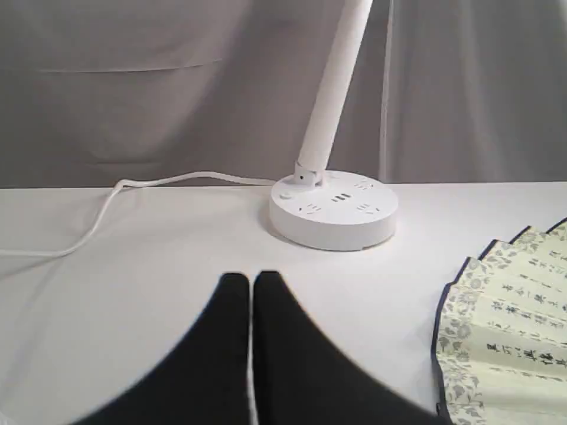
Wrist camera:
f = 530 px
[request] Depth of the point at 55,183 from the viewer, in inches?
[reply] About 56.0 in.
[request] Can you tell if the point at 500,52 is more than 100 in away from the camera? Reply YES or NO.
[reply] NO.
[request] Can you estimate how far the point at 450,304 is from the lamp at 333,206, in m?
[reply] About 0.158 m.
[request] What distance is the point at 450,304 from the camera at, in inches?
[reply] About 19.1 in.
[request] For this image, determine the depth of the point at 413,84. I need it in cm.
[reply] About 137.9 cm.
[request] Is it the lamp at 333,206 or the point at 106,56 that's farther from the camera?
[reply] The point at 106,56.
